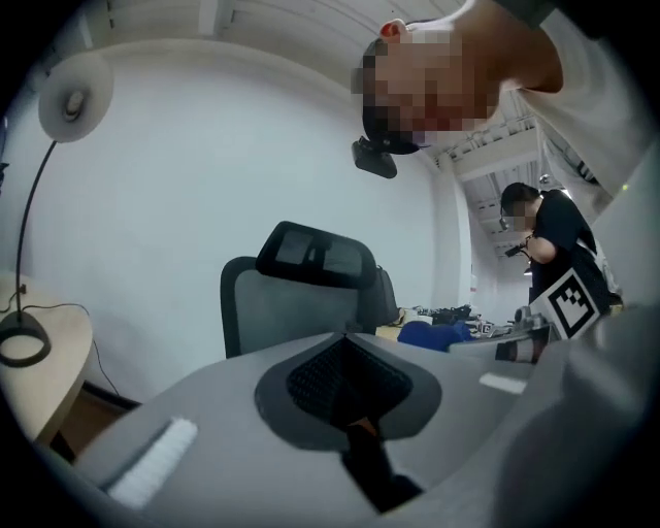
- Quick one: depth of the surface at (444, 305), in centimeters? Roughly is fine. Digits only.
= 121
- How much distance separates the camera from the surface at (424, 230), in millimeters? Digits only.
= 1387
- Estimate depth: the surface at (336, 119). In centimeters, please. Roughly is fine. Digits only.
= 104
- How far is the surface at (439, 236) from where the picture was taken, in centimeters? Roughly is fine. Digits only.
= 142
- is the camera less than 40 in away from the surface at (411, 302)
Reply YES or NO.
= NO
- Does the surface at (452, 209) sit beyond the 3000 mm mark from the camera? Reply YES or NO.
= NO
